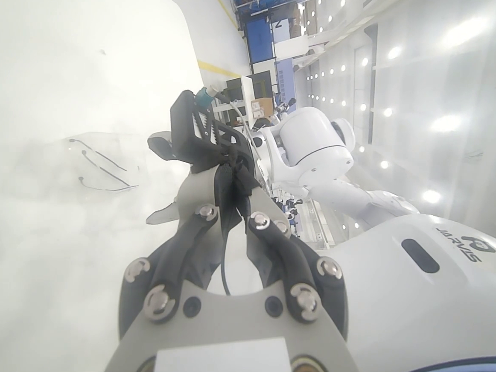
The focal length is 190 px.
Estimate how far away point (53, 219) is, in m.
0.23
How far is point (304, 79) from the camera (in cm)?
621.2
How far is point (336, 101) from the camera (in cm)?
605.5
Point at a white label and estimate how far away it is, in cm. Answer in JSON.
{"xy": [253, 369], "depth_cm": 4.5}
